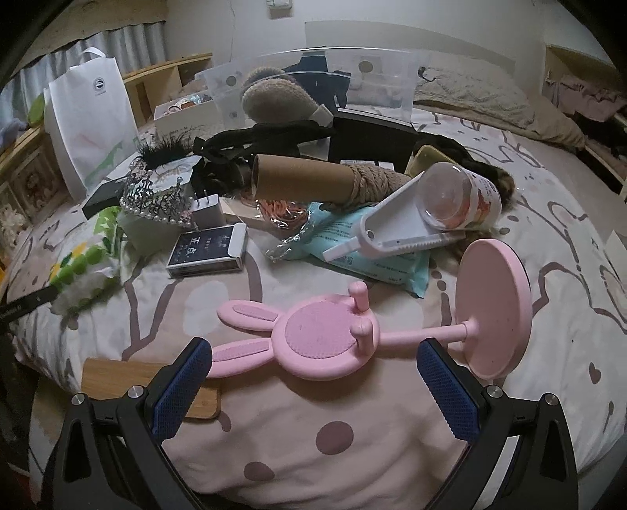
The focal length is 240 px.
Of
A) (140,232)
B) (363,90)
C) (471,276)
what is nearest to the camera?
(471,276)

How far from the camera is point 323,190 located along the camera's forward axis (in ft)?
0.698

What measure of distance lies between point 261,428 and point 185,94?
120.9 centimetres

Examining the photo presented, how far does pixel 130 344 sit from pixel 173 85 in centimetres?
123.6

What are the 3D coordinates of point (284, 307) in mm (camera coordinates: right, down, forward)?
(-26, 32, 201)

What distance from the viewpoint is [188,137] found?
53.6 centimetres

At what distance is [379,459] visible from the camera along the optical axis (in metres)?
0.112

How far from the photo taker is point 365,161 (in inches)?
11.34

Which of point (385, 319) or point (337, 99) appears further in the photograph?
point (337, 99)

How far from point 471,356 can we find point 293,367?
0.128 meters

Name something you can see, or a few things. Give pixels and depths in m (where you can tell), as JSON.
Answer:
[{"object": "wooden board", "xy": [133, 381]}, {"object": "pink rabbit phone stand", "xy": [325, 334], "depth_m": 0.152}, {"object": "clear plastic cup", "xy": [459, 200]}]

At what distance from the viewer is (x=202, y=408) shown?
136 millimetres

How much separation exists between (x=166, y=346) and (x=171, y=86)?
126.0 centimetres

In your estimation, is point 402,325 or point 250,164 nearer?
point 402,325

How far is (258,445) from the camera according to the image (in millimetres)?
124

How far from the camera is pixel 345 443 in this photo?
0.122 metres

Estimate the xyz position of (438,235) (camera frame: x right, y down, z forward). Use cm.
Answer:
(11.7, -3.3, 20.8)

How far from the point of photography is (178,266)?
0.226 m
